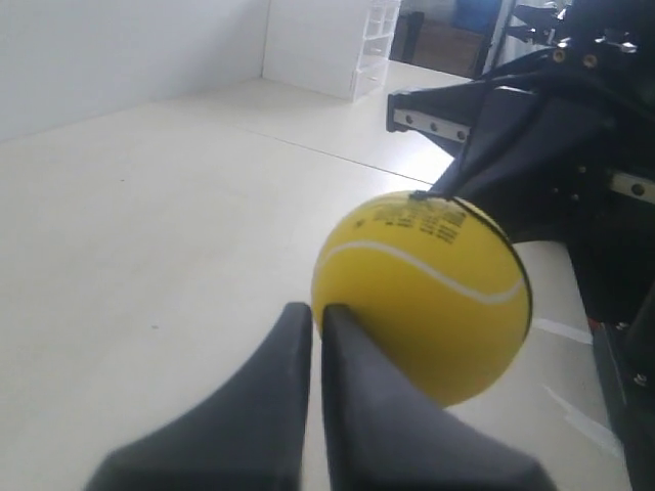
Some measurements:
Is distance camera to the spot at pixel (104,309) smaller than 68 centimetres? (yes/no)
Yes.

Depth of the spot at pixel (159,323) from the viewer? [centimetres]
~38.9 centimetres.

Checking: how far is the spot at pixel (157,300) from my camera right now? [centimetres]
~41.3 centimetres.

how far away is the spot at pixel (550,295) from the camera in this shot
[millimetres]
~531 millimetres.

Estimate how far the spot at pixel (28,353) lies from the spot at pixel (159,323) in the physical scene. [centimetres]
~8.6 centimetres.

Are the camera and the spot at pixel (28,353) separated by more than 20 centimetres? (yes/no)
Yes.

